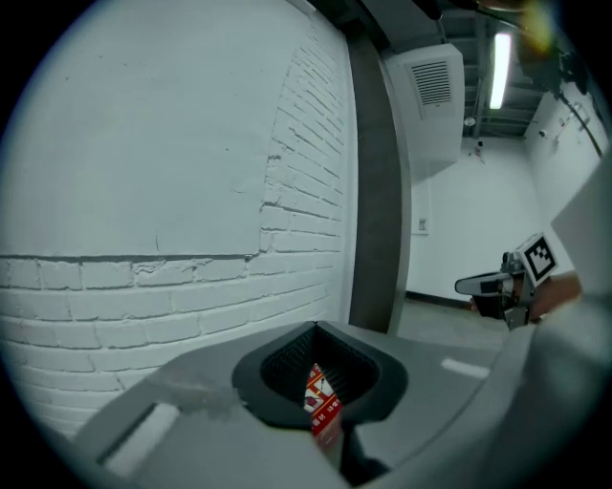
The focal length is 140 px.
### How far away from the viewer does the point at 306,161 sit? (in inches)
Estimated at 17 inches.

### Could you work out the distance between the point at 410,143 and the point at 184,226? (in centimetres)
I'd say 311 centimetres.

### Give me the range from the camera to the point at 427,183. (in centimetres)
It's roughly 210 centimetres from the lens.

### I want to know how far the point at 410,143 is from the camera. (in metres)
That's 1.87 metres.

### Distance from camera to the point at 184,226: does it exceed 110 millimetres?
yes

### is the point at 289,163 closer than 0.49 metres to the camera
yes

